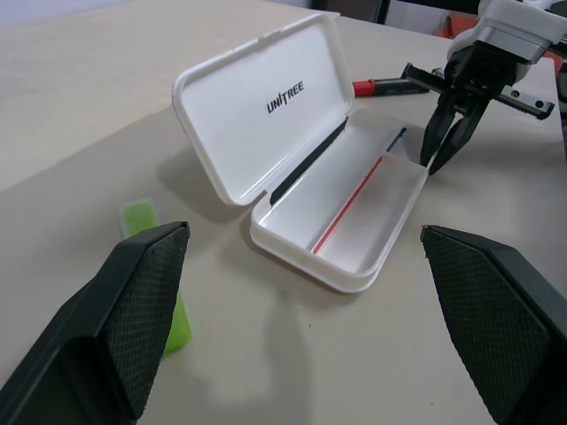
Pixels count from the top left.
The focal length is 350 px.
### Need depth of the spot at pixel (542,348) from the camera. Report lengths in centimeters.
5.8 centimeters

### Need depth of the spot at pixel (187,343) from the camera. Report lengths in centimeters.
16.5 centimeters

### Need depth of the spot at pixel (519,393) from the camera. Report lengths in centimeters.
6.2 centimeters

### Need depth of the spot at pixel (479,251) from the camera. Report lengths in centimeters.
7.5 centimeters

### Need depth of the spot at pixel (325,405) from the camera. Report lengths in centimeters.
14.7 centimeters

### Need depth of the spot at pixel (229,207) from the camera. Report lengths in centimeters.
24.7 centimeters

